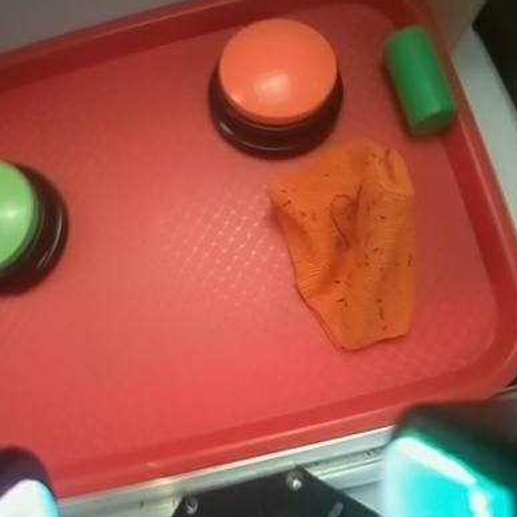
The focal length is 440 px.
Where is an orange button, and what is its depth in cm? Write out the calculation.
Location: (277, 64)
Edge pixels: (219, 72), (337, 72)
Size in pixels = 337 - 219 = 118 px
Physical size ~ 7.3 cm
Depth = focal length * physical size / size in pixels = 440 * 7.3 / 118 = 27.2 cm
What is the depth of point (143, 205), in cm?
29.8
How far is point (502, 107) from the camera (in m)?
0.290
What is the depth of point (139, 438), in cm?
27.9
